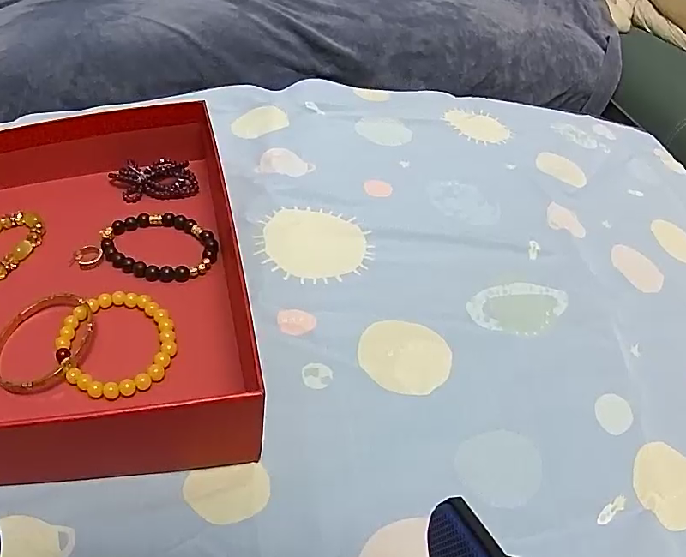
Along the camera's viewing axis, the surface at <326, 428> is 22.4 centimeters out.
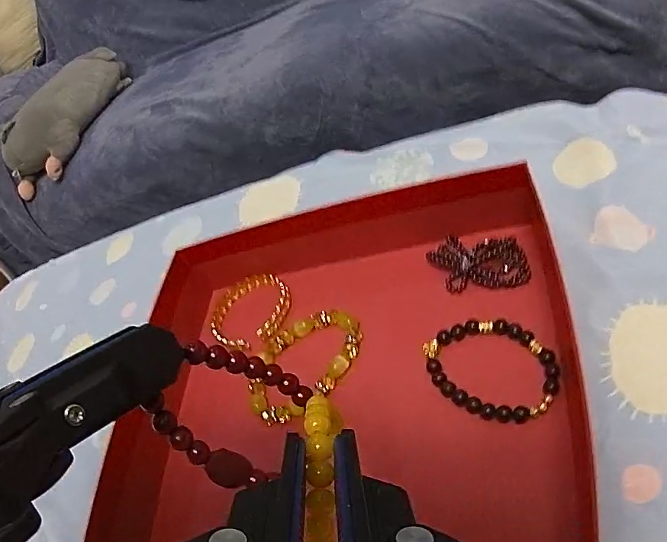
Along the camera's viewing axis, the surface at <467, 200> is 26.5 centimeters out.
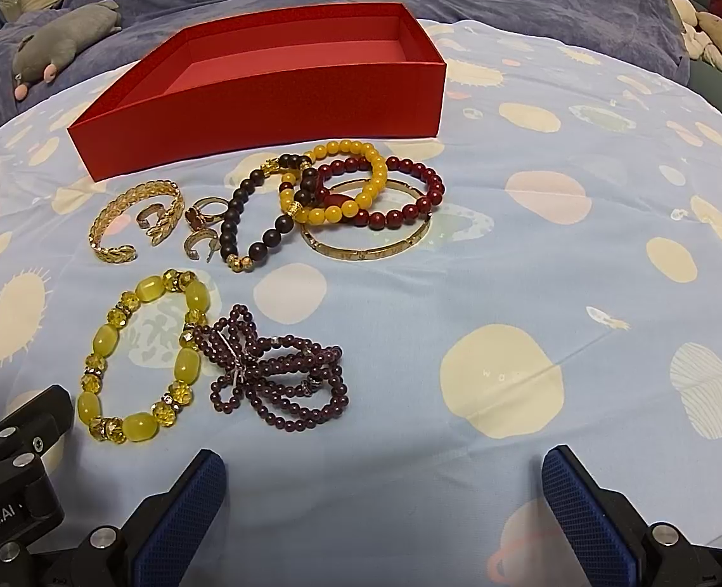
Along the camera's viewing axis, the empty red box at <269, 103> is 20.4 centimeters out.
